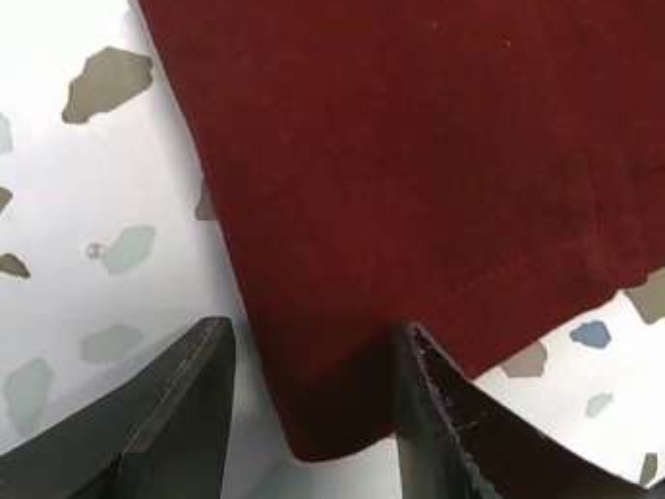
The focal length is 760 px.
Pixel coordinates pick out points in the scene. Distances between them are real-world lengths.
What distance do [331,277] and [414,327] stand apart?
2.7 cm

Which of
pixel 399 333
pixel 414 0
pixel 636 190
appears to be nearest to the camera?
pixel 399 333

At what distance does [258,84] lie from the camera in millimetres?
147

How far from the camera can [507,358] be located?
17.1 cm

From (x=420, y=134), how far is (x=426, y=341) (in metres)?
0.051

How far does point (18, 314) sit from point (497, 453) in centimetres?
9.5

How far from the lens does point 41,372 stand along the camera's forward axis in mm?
142

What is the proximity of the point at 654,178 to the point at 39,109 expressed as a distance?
13.8 centimetres

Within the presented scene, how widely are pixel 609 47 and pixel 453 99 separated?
0.044 metres

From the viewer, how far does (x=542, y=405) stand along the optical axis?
0.593 feet

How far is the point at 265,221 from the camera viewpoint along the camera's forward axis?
150 mm

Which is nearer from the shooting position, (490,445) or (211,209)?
(490,445)

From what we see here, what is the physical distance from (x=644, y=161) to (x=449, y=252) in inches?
2.20

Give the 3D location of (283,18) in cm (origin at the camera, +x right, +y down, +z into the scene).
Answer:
(-1.0, -4.6, 14.7)

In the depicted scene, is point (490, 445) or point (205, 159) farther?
point (205, 159)

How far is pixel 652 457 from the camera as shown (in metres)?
0.194

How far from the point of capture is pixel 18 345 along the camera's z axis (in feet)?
0.461

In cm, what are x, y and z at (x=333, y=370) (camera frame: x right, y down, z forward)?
(0.0, 2.5, 15.7)

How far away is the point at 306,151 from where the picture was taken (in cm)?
15.1

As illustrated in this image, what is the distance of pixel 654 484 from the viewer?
0.195 meters

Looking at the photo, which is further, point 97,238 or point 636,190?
point 636,190

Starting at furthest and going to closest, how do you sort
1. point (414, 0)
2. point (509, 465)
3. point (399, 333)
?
point (414, 0) → point (399, 333) → point (509, 465)

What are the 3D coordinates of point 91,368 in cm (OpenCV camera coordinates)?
(-4.6, 2.2, 14.5)
